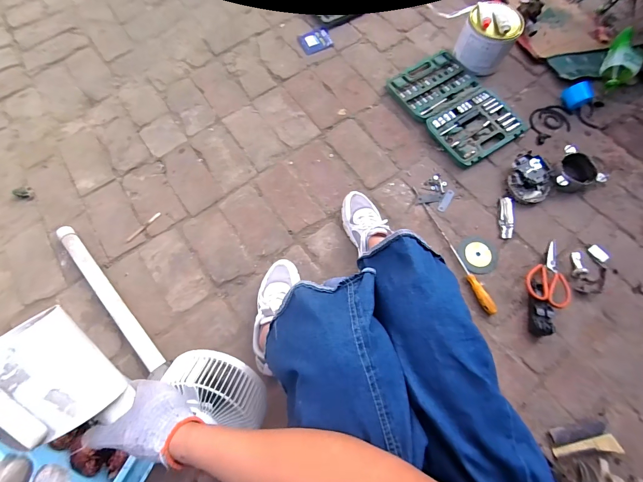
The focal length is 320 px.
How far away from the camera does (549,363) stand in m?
0.762

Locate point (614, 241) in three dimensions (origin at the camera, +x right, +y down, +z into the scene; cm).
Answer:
(76.5, 0.2, 83.1)

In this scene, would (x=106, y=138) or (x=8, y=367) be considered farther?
(x=106, y=138)

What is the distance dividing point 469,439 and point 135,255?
2.873 ft

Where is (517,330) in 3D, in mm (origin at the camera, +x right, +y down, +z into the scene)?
(488, 223, 791)

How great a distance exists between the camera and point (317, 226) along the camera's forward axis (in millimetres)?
898

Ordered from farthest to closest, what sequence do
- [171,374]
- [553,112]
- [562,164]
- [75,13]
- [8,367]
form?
[75,13] → [553,112] → [562,164] → [171,374] → [8,367]

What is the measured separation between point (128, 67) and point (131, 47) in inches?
3.75

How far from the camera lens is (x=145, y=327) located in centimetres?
80.5

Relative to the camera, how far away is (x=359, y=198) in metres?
0.852

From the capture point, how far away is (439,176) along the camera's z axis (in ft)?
3.053

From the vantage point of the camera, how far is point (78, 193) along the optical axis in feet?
3.093

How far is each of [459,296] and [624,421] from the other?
0.697 meters

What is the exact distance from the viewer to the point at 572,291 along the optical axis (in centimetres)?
79.2

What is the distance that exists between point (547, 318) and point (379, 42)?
39.16 inches

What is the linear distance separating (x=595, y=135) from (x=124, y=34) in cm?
162.7

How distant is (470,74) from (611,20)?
0.565 meters

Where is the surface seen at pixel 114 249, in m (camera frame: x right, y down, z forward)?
(-0.568, 0.022, 0.874)

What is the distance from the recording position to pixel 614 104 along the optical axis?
0.991 meters

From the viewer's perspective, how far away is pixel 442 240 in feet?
2.791

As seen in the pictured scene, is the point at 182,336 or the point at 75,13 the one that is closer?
the point at 182,336

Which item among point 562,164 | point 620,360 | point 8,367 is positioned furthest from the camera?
point 562,164

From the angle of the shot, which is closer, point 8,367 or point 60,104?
point 8,367
